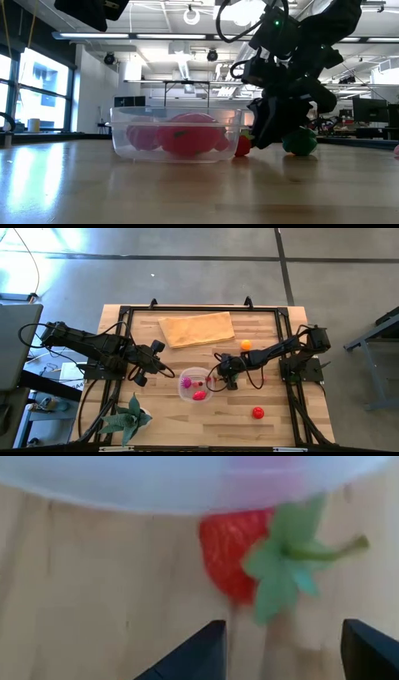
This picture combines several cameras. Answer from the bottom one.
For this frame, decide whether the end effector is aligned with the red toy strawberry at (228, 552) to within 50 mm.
Yes.

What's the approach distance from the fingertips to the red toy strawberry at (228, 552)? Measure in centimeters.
Approx. 0.7 cm.

